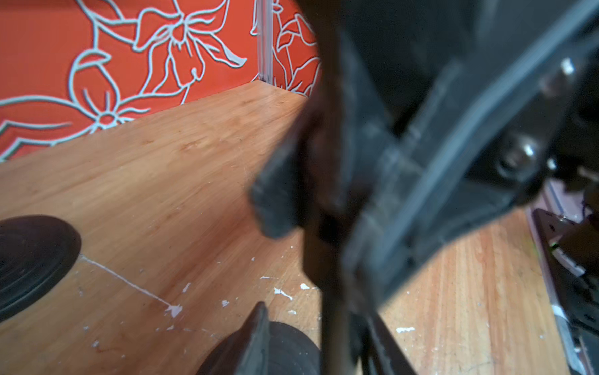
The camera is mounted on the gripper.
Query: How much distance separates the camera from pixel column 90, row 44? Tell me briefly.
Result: The depth is 0.403 m.
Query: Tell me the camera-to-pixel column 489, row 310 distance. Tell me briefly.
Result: 0.240 m, roughly.
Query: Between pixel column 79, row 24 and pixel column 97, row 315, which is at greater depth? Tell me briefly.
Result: It's pixel column 79, row 24.
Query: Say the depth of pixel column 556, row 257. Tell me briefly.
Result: Looks like 0.289 m.
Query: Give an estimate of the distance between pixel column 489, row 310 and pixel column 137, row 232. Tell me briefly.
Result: Just about 0.409 m.
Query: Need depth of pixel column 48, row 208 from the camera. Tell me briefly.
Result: The depth is 0.296 m.
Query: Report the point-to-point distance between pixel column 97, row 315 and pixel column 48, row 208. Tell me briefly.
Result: I'd say 0.172 m.
